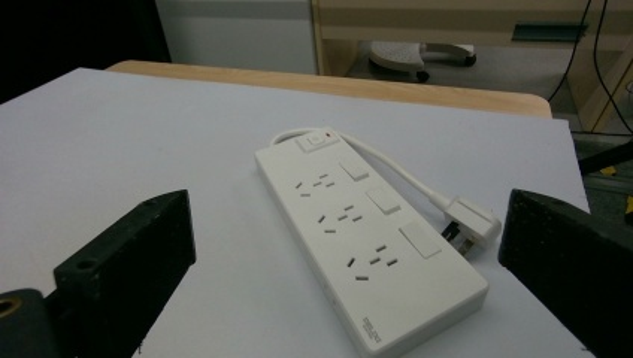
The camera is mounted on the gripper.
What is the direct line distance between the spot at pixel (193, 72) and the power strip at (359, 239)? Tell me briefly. Somewhere around 52.3 cm.
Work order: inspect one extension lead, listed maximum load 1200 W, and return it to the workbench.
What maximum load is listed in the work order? 1200 W
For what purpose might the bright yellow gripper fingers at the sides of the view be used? The gripper fingers are black, not yellow.
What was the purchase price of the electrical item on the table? The purchase price cannot be determined from the photograph.
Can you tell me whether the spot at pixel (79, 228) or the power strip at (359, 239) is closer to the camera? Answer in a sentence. The power strip at (359, 239) is closest.
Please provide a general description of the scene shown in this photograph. A white power strip with its cord and plug lies on a pale tabletop with a wooden edge. Dark gripper fingers are visible on the left and right sides of the view. Behind the table, furniture, the base of a chair and some dark cables can be seen.
